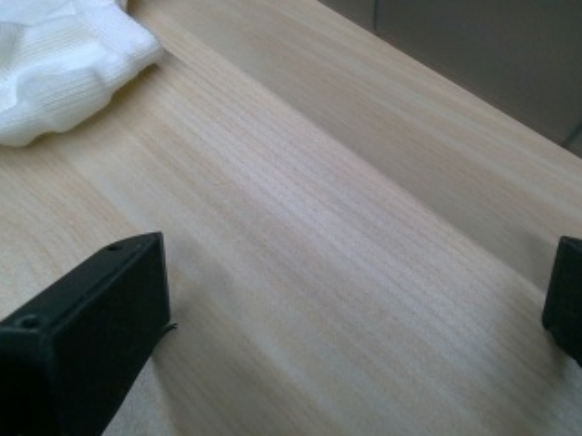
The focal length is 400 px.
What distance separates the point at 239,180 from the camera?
118 millimetres

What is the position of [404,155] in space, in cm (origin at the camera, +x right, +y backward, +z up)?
(3.5, -11.8, 1.9)

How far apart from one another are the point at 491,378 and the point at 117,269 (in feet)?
0.276

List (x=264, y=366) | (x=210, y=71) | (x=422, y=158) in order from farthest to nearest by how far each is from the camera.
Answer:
(x=210, y=71) > (x=422, y=158) > (x=264, y=366)

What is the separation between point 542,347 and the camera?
0.091 m

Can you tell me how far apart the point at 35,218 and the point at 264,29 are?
0.325ft

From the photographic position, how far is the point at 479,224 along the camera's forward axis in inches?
4.18

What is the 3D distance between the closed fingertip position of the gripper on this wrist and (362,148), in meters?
0.032

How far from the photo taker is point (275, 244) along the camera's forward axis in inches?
4.25

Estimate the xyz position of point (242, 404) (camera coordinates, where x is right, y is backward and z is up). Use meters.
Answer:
(-0.011, -0.091, -0.043)

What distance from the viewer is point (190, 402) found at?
92 mm

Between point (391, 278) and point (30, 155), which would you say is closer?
point (391, 278)

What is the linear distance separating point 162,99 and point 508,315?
12.3 cm

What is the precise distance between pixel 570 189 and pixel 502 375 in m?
0.058

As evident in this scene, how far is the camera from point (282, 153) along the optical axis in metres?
0.121

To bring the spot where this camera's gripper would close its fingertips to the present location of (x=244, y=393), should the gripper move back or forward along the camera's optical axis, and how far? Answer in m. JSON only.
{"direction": "back", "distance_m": 0.020}

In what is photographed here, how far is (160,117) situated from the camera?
0.430 feet

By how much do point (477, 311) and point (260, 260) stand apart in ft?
0.187

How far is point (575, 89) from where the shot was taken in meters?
0.100

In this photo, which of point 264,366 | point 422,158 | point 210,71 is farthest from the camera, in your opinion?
point 210,71

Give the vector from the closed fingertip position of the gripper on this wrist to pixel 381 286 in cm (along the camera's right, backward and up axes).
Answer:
(0.7, 1.1, -0.9)

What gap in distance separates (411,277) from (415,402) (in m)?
0.030

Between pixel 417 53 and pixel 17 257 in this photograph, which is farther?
pixel 417 53

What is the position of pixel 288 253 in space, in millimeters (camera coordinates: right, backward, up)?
(-1, -107, -10)

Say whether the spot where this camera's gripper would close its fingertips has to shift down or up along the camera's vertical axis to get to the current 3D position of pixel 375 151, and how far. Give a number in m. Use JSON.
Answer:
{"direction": "up", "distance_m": 0.029}

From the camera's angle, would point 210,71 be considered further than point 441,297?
Yes

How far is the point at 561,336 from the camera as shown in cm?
8.4
